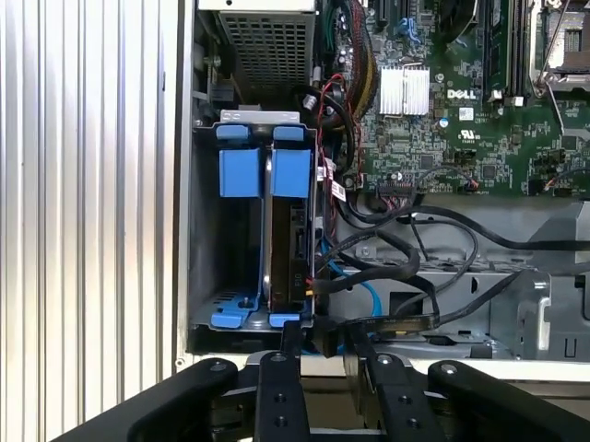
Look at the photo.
lens-to-disk at column 284, row 245 distance: 213 mm.
the surface at column 489, row 144 distance from lens: 342 mm.
dist the surface at column 477, row 240 to the disk at column 284, row 245: 229 mm.
the surface at column 237, row 108-the surface at column 557, row 237 closer to camera: The surface at column 237, row 108.
the surface at column 186, row 89 depth value: 194 mm.
